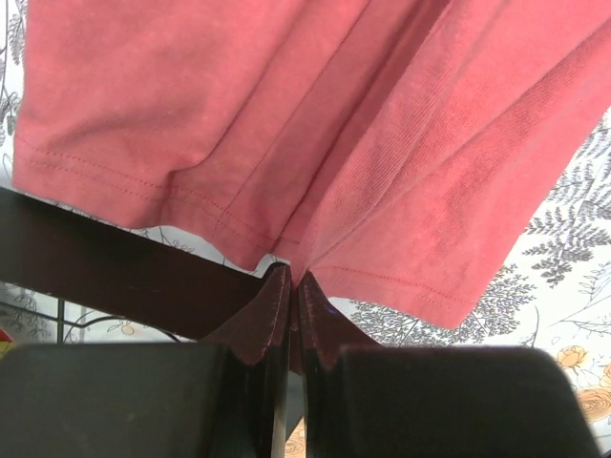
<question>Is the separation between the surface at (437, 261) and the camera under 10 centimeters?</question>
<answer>no</answer>
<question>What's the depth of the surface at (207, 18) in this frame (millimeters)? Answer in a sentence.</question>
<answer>The surface at (207, 18) lies at roughly 139 millimeters from the camera.</answer>
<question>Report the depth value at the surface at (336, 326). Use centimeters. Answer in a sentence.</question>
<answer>Along the camera's viewing axis, the surface at (336, 326) is 8.8 centimeters out.</answer>
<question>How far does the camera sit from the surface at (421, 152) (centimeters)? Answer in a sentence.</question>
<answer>Seen from the camera, the surface at (421, 152) lies at a depth of 15.0 centimeters.</answer>
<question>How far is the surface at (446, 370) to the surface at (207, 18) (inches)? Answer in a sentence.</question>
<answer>The 3D distance between the surface at (446, 370) and the surface at (207, 18) comes to 5.8 inches.</answer>
